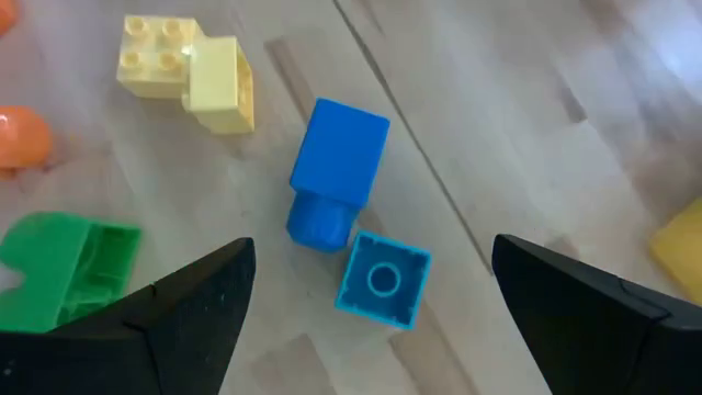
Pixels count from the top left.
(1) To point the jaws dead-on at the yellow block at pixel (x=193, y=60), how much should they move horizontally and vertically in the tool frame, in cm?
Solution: 7.5 left, 5.6 up
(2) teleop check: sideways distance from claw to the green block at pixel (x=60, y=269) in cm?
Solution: 11.7 left
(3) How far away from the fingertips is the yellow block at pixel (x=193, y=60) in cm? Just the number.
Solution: 11.1
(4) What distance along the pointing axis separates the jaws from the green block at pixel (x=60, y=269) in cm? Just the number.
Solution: 1.6
